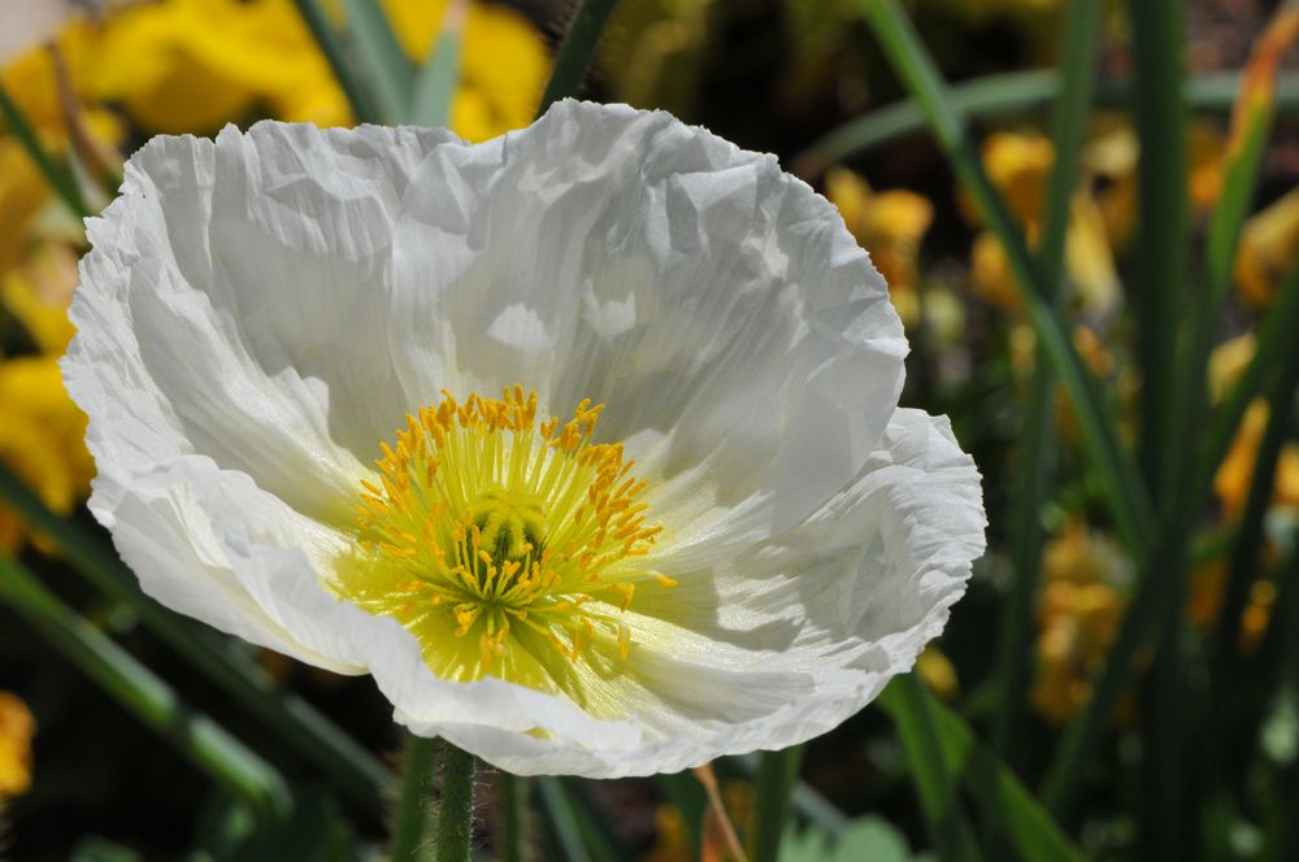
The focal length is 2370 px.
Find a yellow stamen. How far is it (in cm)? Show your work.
Position in the image: (503, 539)
Endpoints: (360, 492), (669, 586)
Span in pixels = √((669 − 360)² + (586 − 492)²) = 323 px
Physical span ≈ 3.1 cm
Depth = focal length × physical span / span in pixels = 2370 × 3.1 / 323 = 22.7 cm
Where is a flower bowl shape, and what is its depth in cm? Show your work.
Position in the image: (525, 432)
Endpoints: (77, 296), (967, 562)
Span in pixels = √((967 − 77)² + (562 − 296)²) = 929 px
Physical span ≈ 8.5 cm
Depth = focal length × physical span / span in pixels = 2370 × 8.5 / 929 = 21.7 cm
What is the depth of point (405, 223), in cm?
21.3
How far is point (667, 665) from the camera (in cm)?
21.9
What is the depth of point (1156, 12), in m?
0.279
